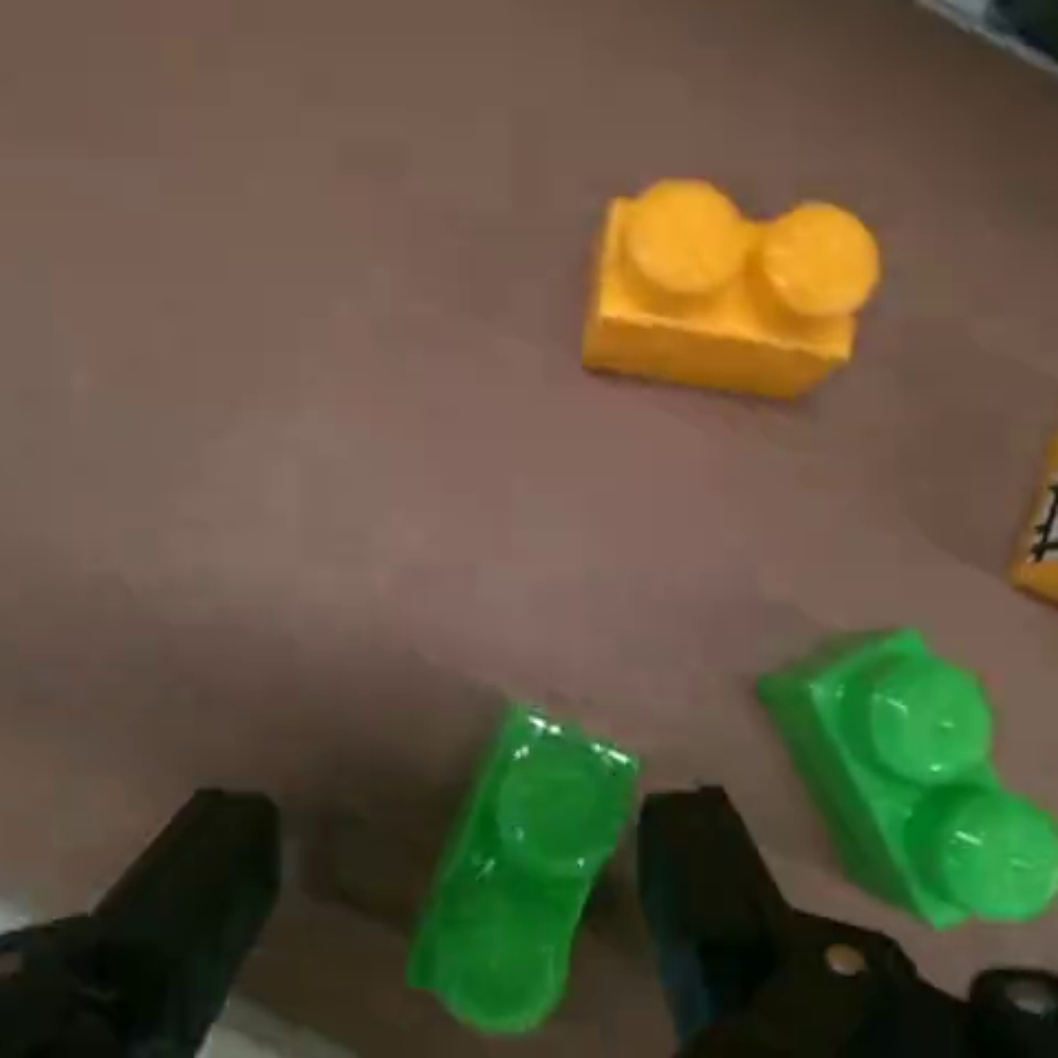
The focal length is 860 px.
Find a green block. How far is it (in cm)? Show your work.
Pixel: (523, 893)
Endpoints: (447, 846), (587, 901)
Apparent size = sqrt((587 - 447)^2 + (901 - 846)^2) = 150 px
Physical size: about 3.3 cm
Depth = focal length * physical size / apparent size = 860 * 3.3 / 150 = 18.9 cm
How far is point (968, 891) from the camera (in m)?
0.175
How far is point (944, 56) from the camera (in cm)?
26.2
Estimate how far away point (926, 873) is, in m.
0.185
